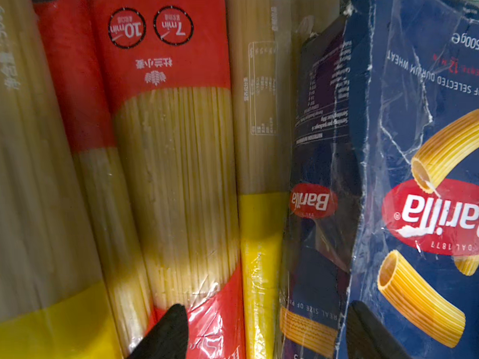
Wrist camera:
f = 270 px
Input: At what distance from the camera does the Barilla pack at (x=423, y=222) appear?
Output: 0.123m
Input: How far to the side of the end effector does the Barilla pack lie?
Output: 0.072m right
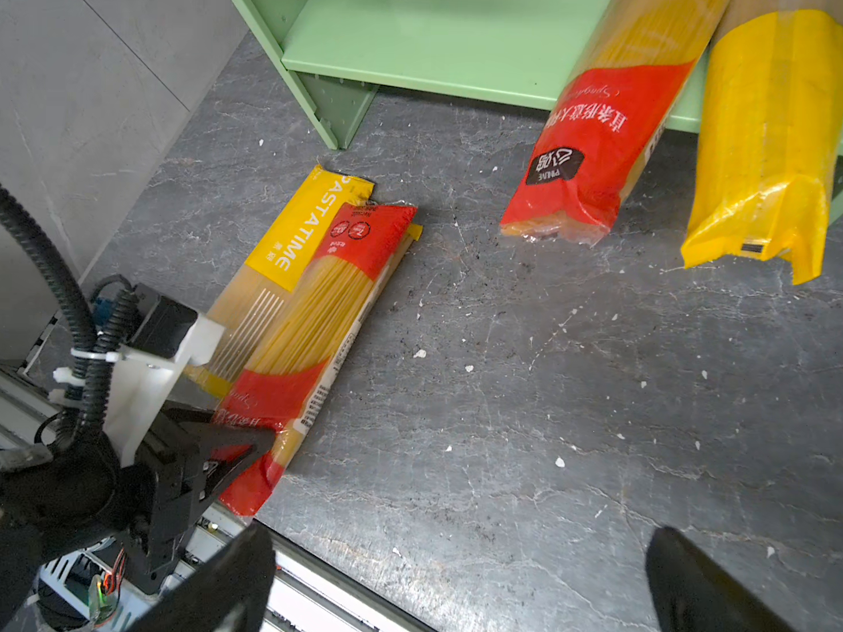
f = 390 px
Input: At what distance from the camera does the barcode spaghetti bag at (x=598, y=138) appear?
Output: 0.229m
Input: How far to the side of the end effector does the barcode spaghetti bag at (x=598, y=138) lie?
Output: 0.077m right
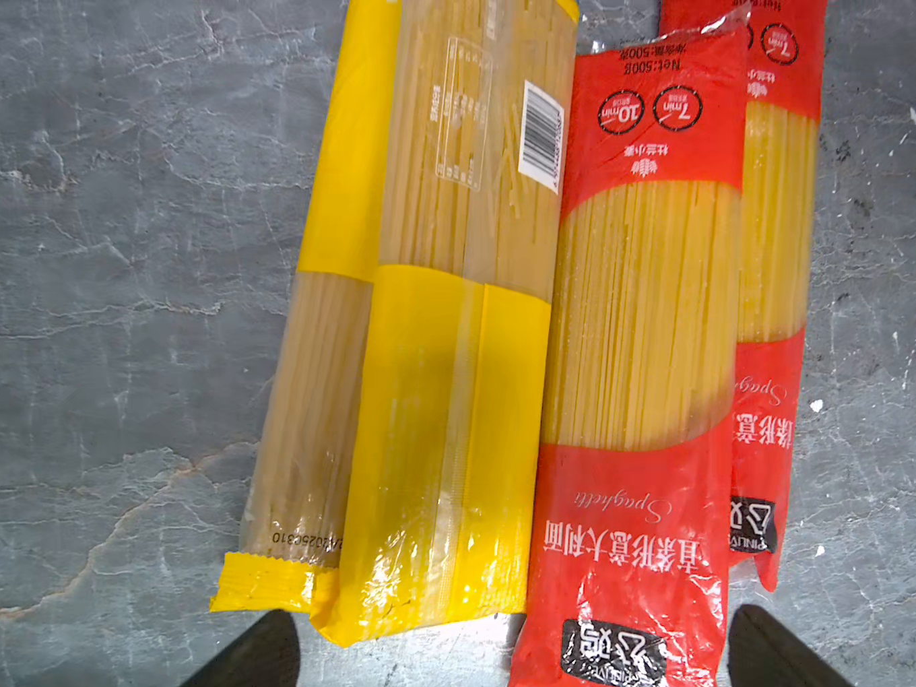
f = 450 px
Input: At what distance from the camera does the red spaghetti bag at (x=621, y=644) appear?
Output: 0.177m
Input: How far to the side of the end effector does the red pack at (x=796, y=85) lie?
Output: 0.139m right
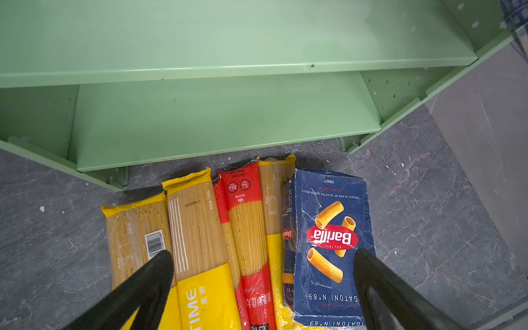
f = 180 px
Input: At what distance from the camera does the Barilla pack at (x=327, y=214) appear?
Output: 0.309m
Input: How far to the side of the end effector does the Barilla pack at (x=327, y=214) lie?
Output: 0.107m right
